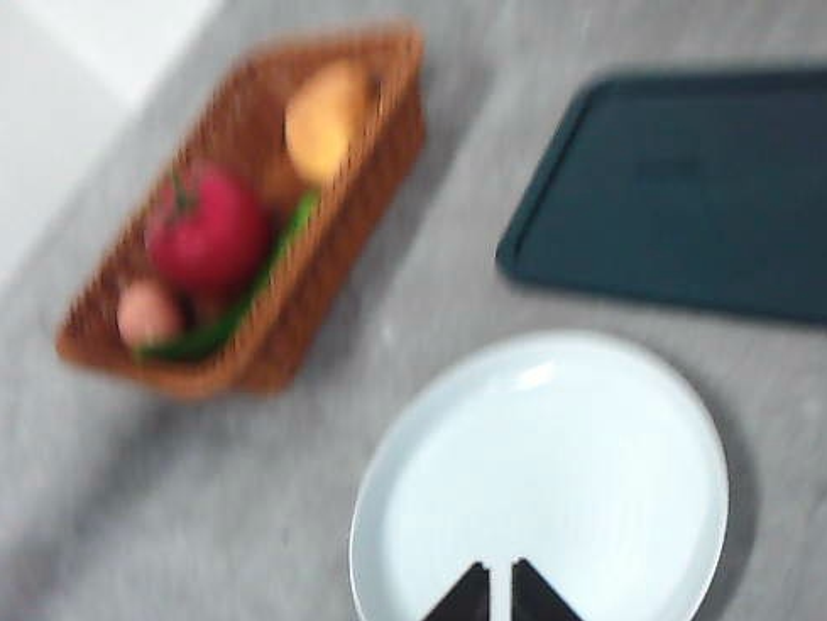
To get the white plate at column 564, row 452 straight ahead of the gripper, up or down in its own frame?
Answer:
down
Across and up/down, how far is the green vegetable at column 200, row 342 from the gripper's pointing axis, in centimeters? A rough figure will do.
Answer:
19 to the left and 7 down
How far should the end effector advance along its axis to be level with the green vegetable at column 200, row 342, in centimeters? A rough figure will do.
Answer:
36
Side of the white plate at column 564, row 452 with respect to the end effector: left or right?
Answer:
right
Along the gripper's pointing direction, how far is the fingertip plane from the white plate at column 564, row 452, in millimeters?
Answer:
235
